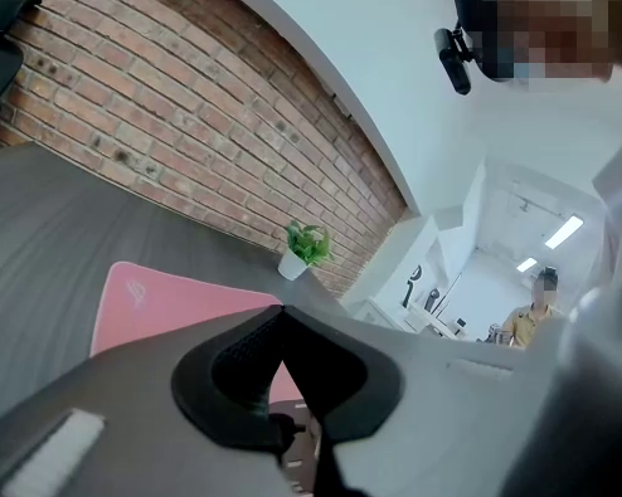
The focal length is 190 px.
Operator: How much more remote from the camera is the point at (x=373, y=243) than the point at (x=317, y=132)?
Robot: 69.8 cm
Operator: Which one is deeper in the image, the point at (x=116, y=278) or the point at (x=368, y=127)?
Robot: the point at (x=368, y=127)
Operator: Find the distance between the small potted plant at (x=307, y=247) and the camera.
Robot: 69.1 cm
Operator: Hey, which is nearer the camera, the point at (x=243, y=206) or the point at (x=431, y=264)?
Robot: the point at (x=243, y=206)
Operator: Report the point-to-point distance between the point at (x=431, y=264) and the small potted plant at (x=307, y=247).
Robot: 281.2 cm
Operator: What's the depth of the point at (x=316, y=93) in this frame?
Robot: 56.2 cm
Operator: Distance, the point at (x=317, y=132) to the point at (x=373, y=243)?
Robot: 91.0 cm
